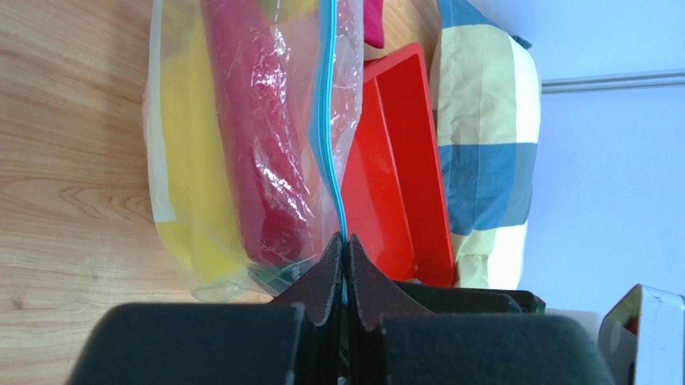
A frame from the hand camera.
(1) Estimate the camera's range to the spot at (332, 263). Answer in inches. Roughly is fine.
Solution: 4 inches, roughly.
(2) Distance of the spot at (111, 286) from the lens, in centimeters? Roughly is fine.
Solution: I'd estimate 28 centimeters.
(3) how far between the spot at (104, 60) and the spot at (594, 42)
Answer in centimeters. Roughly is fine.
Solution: About 94 centimeters, straight-line.
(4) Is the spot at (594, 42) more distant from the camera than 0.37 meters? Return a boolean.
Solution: True
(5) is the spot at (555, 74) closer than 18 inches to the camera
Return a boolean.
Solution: False
